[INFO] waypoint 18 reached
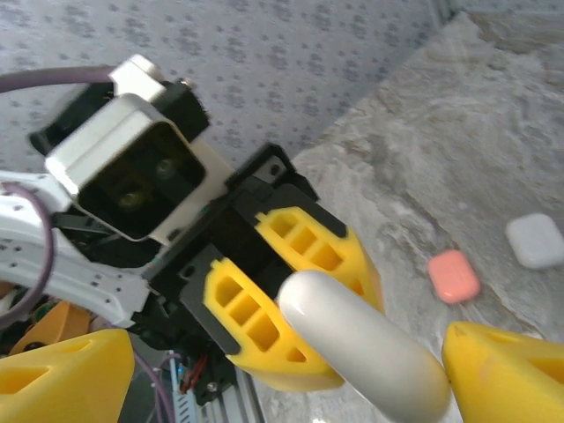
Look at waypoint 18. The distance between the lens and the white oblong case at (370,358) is 0.091 m.
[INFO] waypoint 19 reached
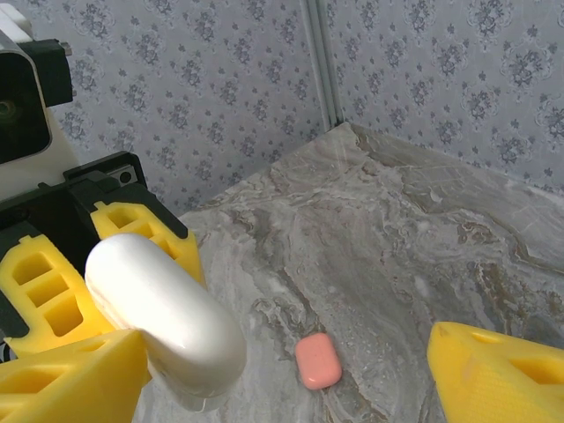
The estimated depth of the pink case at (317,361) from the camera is 0.374 m.
